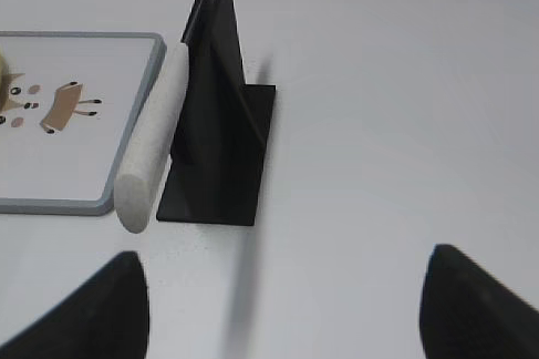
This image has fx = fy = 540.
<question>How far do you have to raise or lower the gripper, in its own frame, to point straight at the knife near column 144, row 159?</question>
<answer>The gripper should go 0.033 meters down.</answer>
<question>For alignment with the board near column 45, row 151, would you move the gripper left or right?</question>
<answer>left</answer>
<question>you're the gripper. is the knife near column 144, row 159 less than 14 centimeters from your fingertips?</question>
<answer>no</answer>
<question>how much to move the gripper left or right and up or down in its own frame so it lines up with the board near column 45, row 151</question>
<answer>It's 0.204 meters left and 0.102 meters down in the gripper's frame.</answer>
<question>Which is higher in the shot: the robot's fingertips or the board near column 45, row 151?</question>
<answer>In the shot, the board near column 45, row 151 appears higher than the robot's fingertips.</answer>
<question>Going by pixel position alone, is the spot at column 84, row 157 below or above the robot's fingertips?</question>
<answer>In the 2D image, the spot at column 84, row 157 is above the robot's fingertips.</answer>
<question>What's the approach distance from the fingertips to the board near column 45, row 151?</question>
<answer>About 0.348 meters along the axis.</answer>
